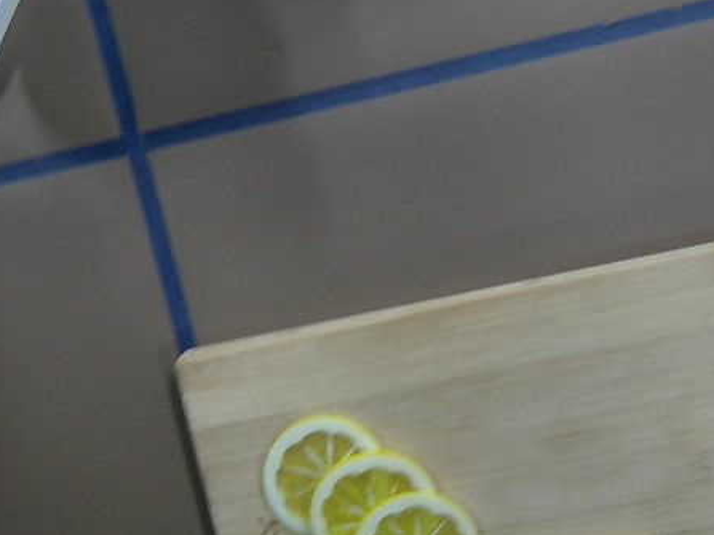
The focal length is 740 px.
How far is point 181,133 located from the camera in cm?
36.9

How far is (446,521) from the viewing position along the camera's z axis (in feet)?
1.173

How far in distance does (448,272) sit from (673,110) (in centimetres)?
13.4

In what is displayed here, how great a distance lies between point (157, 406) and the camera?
1.261 feet

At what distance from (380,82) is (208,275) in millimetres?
129

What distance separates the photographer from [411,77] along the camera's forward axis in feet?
1.179

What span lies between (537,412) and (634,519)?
0.228 ft

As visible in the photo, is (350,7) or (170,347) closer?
(350,7)

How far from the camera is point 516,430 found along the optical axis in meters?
0.359

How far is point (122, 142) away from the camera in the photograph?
0.372 meters

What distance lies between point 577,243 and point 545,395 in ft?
0.247

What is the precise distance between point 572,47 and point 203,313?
0.739 feet

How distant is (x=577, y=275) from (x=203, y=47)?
0.702 ft

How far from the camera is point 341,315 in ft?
1.223

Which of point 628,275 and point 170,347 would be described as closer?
point 628,275

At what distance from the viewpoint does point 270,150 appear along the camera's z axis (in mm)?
367

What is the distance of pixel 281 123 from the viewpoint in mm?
366

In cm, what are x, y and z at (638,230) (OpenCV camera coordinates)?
(13.8, -1.8, 35.9)

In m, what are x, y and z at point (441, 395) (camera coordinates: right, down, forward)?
(0.041, 0.061, 0.359)

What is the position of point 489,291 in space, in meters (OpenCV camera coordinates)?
(0.064, 0.012, 0.358)
